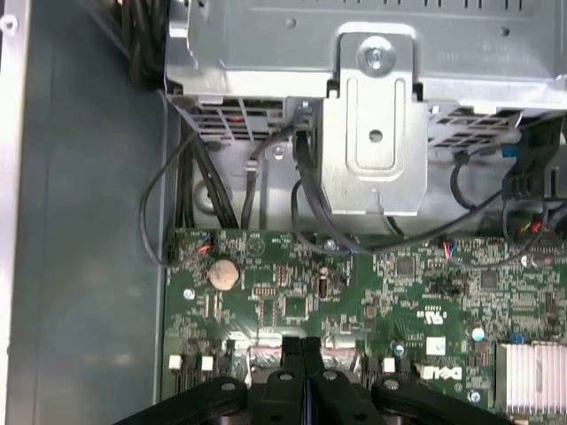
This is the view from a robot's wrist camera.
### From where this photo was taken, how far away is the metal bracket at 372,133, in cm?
16.1 centimetres

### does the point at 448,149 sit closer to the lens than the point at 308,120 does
No

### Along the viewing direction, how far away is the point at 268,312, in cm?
23.7 centimetres

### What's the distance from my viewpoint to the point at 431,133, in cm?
21.3 centimetres

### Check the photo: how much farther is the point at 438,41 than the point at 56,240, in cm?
4.6 centimetres

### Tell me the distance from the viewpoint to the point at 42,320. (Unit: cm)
10.8 centimetres

